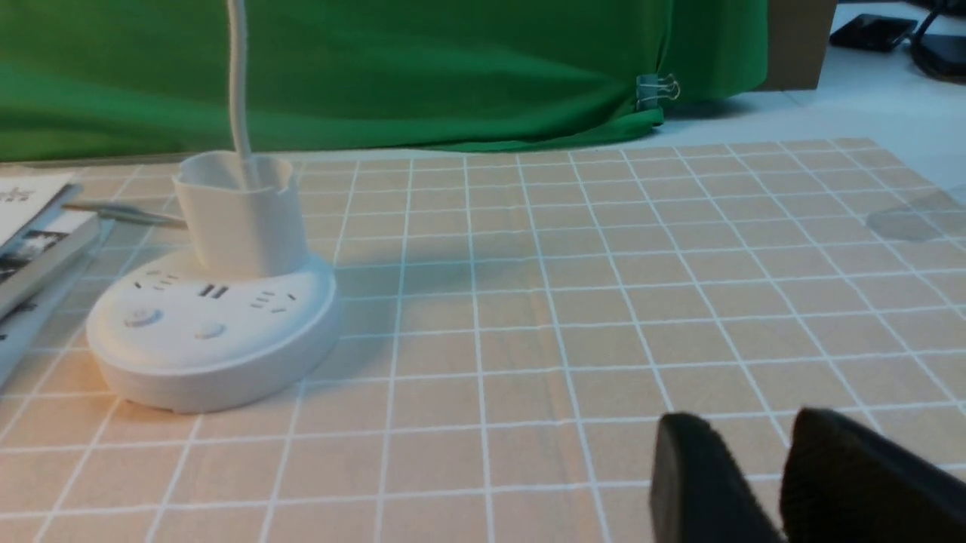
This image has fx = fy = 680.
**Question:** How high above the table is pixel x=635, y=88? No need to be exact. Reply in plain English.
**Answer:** Pixel x=635, y=88 is 46mm above the table.

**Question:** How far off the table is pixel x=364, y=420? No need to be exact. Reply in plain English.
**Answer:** Relative to the table, the height of pixel x=364, y=420 is 0mm.

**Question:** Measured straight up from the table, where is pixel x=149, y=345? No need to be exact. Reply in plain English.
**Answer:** Pixel x=149, y=345 is 30mm above the table.

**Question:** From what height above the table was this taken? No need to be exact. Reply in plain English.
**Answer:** The lens's height over the table is 251mm.

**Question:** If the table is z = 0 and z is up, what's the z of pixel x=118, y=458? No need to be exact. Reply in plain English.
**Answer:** Measured up from the table, pixel x=118, y=458 is at 0mm.

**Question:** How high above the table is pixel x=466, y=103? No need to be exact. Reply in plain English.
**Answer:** Measured up from the table, pixel x=466, y=103 is at 36mm.

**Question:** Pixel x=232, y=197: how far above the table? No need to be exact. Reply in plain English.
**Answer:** Measured up from the table, pixel x=232, y=197 is at 80mm.

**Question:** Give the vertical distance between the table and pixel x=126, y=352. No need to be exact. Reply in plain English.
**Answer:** Measured up from the table, pixel x=126, y=352 is at 29mm.

